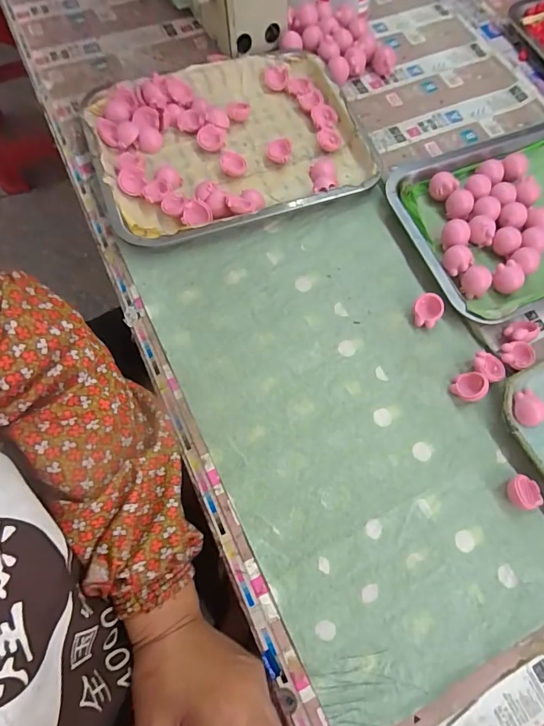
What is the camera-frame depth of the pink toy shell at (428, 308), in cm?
41.4
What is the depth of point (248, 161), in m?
0.455
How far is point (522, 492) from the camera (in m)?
0.350
